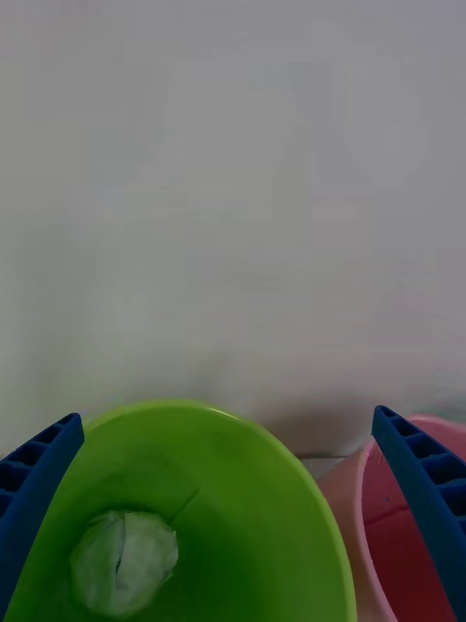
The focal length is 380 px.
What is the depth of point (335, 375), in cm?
33.6
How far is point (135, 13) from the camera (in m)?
0.147
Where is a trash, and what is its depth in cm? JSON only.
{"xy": [116, 565], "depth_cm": 27.0}
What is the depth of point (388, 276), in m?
0.261
